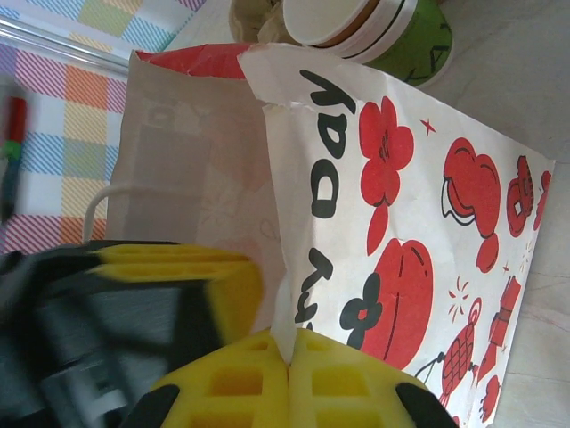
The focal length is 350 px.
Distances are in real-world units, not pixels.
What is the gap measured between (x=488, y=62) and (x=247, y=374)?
12.85 inches

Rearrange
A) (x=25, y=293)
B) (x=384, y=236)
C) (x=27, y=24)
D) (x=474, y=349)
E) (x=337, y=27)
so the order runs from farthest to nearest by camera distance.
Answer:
(x=27, y=24)
(x=337, y=27)
(x=474, y=349)
(x=384, y=236)
(x=25, y=293)

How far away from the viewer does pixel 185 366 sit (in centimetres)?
7.0

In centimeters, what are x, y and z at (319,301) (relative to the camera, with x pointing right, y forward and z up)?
(1.1, 9.6, -2.4)

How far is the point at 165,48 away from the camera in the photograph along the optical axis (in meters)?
0.810

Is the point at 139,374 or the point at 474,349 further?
the point at 474,349

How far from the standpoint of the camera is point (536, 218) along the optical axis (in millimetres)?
232

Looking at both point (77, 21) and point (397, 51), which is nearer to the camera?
point (397, 51)

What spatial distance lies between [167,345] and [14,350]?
0.130ft

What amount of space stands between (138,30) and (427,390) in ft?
2.903

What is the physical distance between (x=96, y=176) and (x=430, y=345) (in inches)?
31.44

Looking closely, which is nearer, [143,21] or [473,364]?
[473,364]

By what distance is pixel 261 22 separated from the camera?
476mm

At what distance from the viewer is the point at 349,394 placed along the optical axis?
70 millimetres

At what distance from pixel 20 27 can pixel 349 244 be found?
0.907 meters

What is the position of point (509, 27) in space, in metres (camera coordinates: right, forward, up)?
(0.185, 0.280, 0.152)

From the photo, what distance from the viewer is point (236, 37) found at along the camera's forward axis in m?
0.459

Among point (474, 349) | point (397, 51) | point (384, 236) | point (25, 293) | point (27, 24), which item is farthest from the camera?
point (27, 24)

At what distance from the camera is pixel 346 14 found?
0.221 meters

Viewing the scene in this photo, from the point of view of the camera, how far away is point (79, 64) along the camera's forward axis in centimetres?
79.5

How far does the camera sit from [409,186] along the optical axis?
0.129 metres

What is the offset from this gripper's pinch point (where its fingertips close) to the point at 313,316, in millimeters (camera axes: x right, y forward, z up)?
(7, 2, 7)

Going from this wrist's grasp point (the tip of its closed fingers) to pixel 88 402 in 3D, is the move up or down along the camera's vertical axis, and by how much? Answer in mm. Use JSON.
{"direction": "down", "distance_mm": 21}

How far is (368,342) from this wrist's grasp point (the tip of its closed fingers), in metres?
0.043

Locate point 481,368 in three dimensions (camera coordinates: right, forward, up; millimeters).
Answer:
(123, 212, -94)

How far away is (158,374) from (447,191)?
0.132 metres

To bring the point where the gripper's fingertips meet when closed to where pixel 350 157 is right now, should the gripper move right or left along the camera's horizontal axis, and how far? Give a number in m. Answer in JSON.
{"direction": "right", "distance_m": 0.018}
